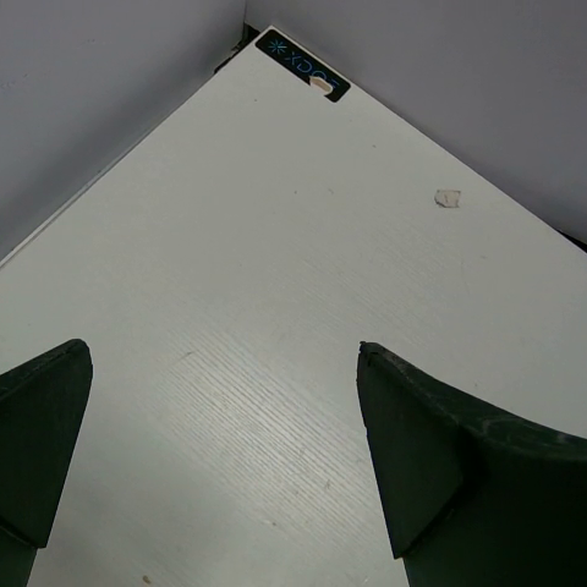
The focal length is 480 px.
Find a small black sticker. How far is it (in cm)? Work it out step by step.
Position in the image: (274, 43)
Edges: (263, 37), (342, 93)
Size in pixels = sqrt((342 - 263)^2 + (93 - 37)^2) = 97 px
Actual size ≈ 10.8 cm
Depth = focal length * actual size / size in pixels = 480 * 10.8 / 97 = 53.4 cm
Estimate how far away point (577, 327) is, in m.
0.461
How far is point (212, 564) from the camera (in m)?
0.354
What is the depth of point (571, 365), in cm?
44.8
